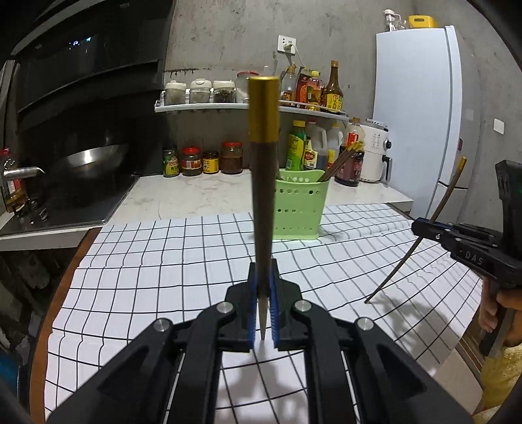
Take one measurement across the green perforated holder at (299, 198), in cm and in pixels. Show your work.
Actual span: about 15.2 cm
Opposite edges: (299, 239), (302, 171)
Apparent span = sqrt((302 - 299)^2 + (239 - 171)^2) = 68 px
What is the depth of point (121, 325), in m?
0.195
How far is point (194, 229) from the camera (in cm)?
42.7
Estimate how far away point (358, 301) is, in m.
0.270
